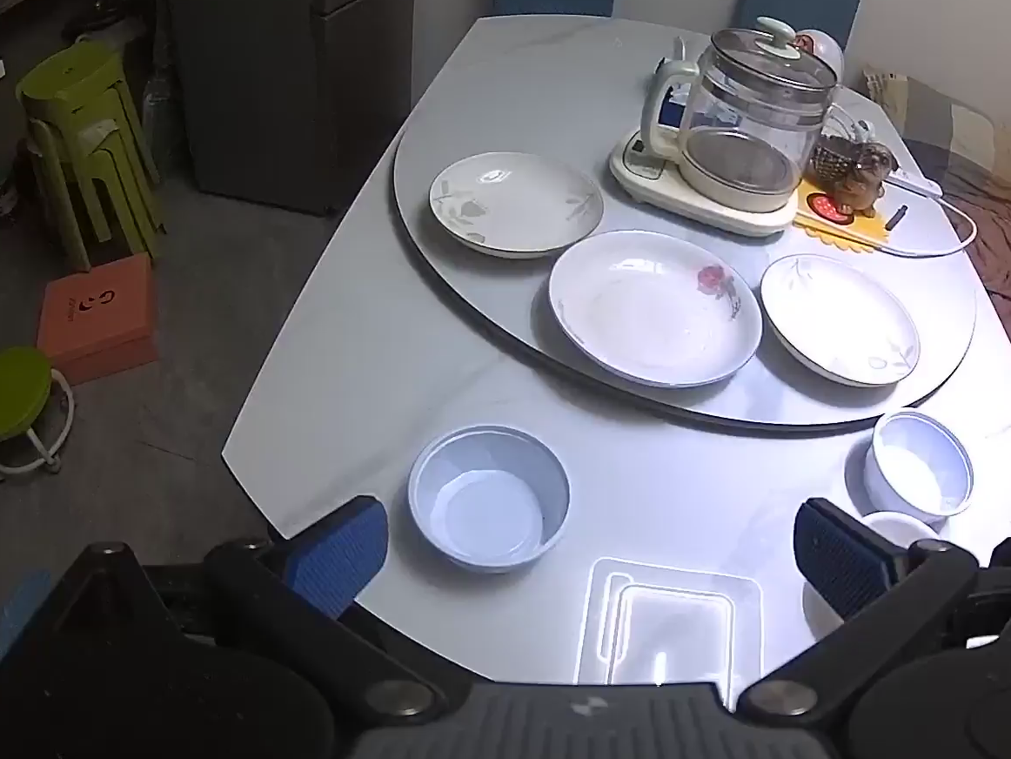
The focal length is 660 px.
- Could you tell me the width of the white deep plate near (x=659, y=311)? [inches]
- 8.1 inches
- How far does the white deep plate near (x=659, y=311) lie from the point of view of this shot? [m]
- 0.635 metres
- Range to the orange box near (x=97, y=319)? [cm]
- 132.4 centimetres
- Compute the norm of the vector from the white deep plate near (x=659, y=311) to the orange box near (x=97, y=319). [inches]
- 59.1 inches
